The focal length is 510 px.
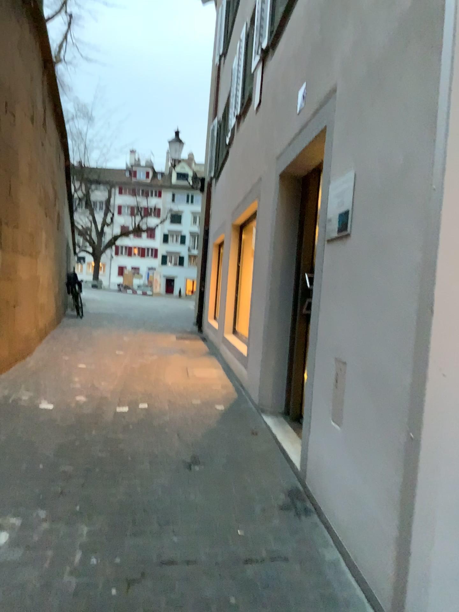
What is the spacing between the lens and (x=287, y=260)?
171 inches

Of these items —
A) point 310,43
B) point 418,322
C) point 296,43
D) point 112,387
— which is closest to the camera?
point 418,322

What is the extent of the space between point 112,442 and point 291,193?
2.49m

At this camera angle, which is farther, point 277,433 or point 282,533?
point 277,433

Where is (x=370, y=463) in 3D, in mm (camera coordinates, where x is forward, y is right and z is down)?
(2010, 558, 647)

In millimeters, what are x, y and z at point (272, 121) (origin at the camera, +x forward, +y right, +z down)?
(4621, 397, -1604)

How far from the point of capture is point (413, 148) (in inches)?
72.0

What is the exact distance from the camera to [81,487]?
2.78 m

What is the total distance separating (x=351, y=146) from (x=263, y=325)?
2.21 m

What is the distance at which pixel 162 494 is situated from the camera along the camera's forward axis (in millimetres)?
2725

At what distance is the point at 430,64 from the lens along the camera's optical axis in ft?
5.66

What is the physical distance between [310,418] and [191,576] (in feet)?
3.75

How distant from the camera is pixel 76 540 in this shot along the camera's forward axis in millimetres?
2268

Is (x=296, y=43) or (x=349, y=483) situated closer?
(x=349, y=483)

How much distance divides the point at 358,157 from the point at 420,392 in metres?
1.21

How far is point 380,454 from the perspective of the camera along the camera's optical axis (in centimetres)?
193

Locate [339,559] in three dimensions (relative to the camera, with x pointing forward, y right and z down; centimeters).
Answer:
(219, 47, 111)

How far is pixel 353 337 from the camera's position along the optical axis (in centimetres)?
231

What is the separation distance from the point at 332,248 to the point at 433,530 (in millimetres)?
1429

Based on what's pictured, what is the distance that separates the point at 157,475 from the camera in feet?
9.70

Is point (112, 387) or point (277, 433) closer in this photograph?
point (277, 433)

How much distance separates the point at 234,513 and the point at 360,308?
1212 mm

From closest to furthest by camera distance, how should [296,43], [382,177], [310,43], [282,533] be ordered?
[382,177], [282,533], [310,43], [296,43]
